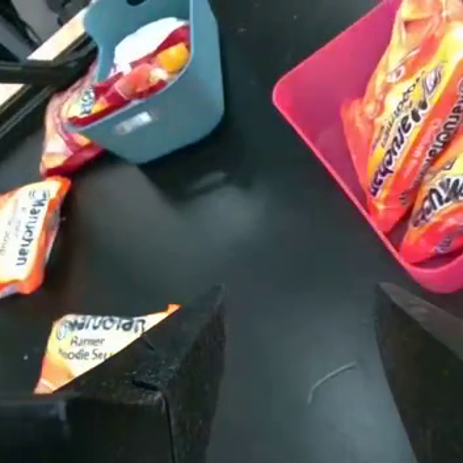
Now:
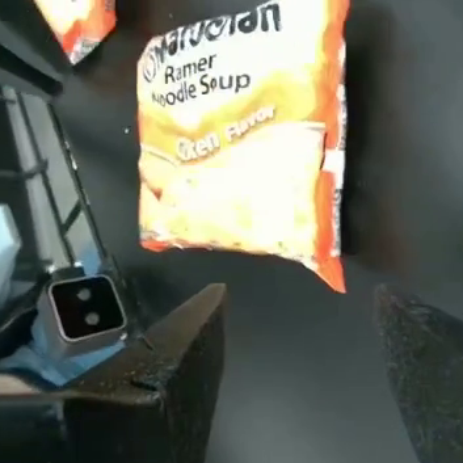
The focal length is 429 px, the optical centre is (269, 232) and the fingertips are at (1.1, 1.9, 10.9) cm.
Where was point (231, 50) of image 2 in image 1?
[115, 339]
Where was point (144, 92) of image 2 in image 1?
[54, 345]
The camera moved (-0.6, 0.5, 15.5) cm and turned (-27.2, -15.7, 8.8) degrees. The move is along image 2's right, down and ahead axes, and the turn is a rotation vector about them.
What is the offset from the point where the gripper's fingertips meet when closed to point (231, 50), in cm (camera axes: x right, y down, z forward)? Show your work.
Same point in image 1: (115, 339)
Lens distortion: small
Corrected for the turn = (115, 339) rotated by (27.2, 15.7, -8.8) degrees = (243, 143)
Disparity in y = 143 − 50 = 93 px
Pixels from centre = 143 − 232 = -89 px
Depth = (focal length × move down − pixels from centre × move ahead) / disparity = (429 × 0.5 − (-89) × 15.5) / 93 = (214.5 − (-1379.5)) / 93 = 1594 / 93 = 17.1 cm
Right of the camera = (x − centre x) × depth / focal length = (231 − 269) × 17.1 / 429 = -1.5 cm
Down from the camera = (y − centre y) × depth / focal length = (50 − 232) × 17.1 / 429 = -7.3 cm
From the fingertips = (right, down, depth) − fingertips = (-1.5, -7.3, 17.1) − (1.1, 1.9, 10.9) = (-2.6, -9.2, 6.2) cm
Between the fingers? no
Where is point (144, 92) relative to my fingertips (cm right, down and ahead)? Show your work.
Same point in image 1: (54, 345)
Lens distortion: small
Corrected for the turn = (54, 345) rotated by (27.2, 15.7, -8.8) degrees = (193, 156)
Disparity in y = 156 − 92 = 64 px
Pixels from centre = 156 − 232 = -76 px
Depth = (focal length × move down − pixels from centre × move ahead) / disparity = (429 × 0.5 − (-76) × 15.5) / 64 = (214.5 − (-1178)) / 64 = 1392.5 / 64 = 21.8 cm
Right of the camera = (x − centre x) × depth / focal length = (144 − 269) × 21.8 / 429 = -6.4 cm
Down from the camera = (y − centre y) × depth / focal length = (92 − 232) × 21.8 / 429 = -7.1 cm
From the fingertips = (right, down, depth) − fingertips = (-6.4, -7.1, 21.8) − (1.1, 1.9, 10.9) = (-7.5, -9.0, 10.9) cm
Between the fingers? no
